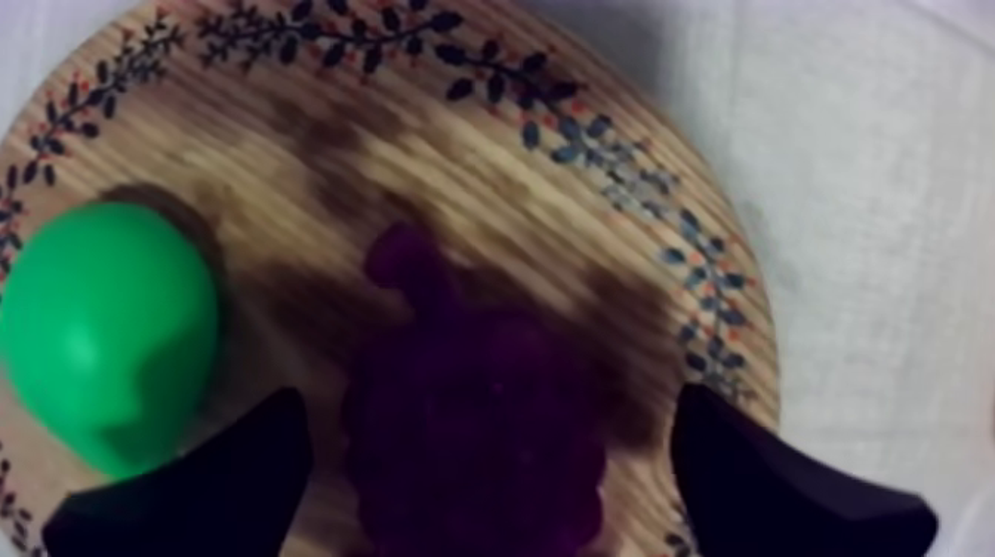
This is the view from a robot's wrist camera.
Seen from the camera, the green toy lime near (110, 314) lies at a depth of 106 millimeters.
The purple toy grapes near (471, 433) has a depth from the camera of 115 millimeters.
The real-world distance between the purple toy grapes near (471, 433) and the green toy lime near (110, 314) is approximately 86 millimeters.
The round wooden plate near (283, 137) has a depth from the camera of 145 millimeters.
